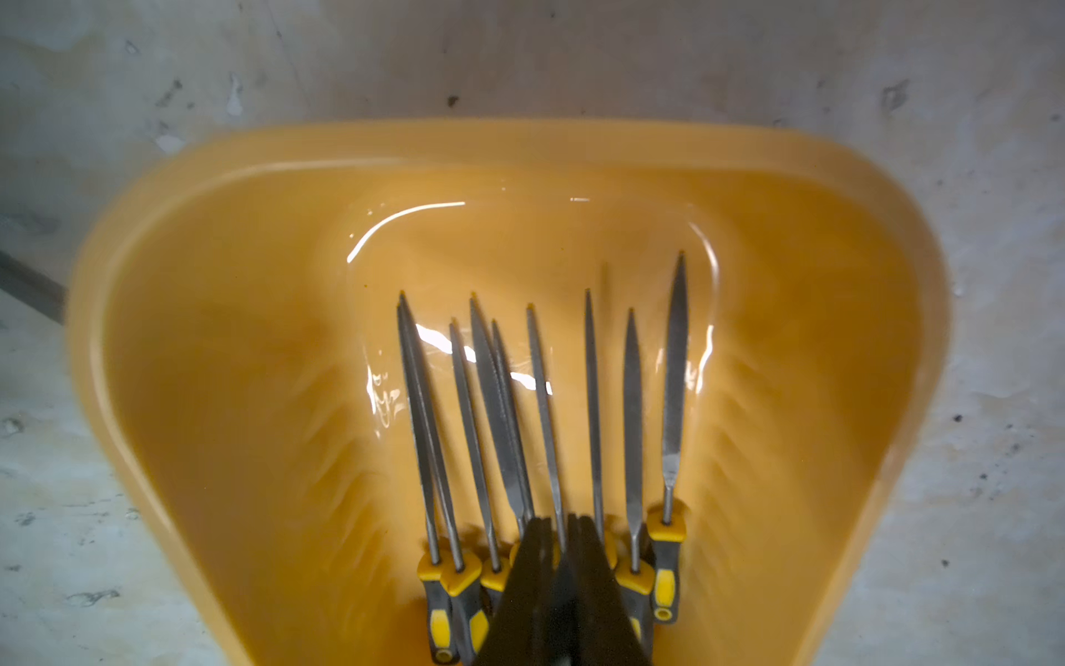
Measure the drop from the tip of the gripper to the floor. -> 60 mm
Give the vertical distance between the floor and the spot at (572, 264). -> 0 mm
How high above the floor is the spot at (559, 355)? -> 0 mm
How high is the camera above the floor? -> 125 mm
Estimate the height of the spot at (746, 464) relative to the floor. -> 20 mm
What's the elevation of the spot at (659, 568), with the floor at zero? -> 17 mm
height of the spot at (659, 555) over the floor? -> 15 mm
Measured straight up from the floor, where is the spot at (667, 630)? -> 20 mm
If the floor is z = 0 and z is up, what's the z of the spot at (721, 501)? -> 17 mm
